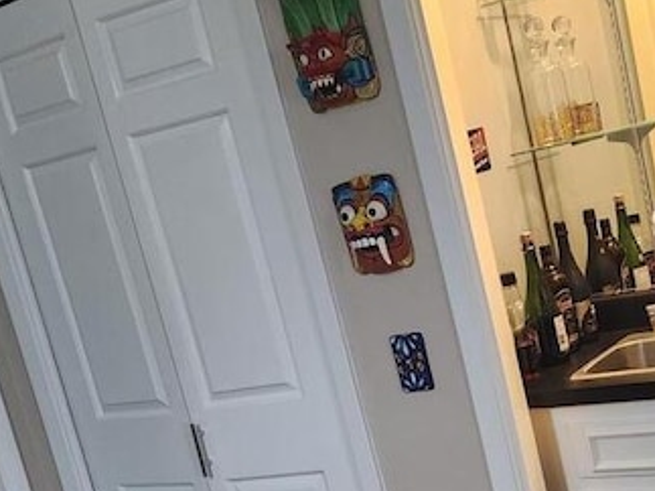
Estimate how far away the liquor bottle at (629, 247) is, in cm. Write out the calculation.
Endpoints: (622, 197), (635, 287)
Physical size ≈ 23.6 cm
Size in the image = sqrt((635 - 622)^2 + (287 - 197)^2) = 91 px
Focal length ≈ 1140 px
Distance from the camera = focal length * physical size / size in the image = 1140 * 23.6 / 91 = 295.6 cm
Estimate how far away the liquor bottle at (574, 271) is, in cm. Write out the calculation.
Endpoints: (554, 222), (592, 332)
Physical size ≈ 30.5 cm
Size in the image = sqrt((592 - 554)^2 + (332 - 222)^2) = 116 px
Distance from the camera = focal length * physical size / size in the image = 1140 * 30.5 / 116 = 299.7 cm
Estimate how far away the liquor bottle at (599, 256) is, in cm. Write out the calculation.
Endpoints: (593, 208), (597, 294)
Physical size ≈ 22.5 cm
Size in the image = sqrt((597 - 593)^2 + (294 - 208)^2) = 86 px
Distance from the camera = focal length * physical size / size in the image = 1140 * 22.5 / 86 = 298.3 cm
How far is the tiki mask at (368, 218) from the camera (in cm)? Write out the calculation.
Endpoints: (359, 175), (386, 275)
Physical size ≈ 21.1 cm
Size in the image = sqrt((386 - 359)^2 + (275 - 175)^2) = 104 px
Distance from the camera = focal length * physical size / size in the image = 1140 * 21.1 / 104 = 231.3 cm
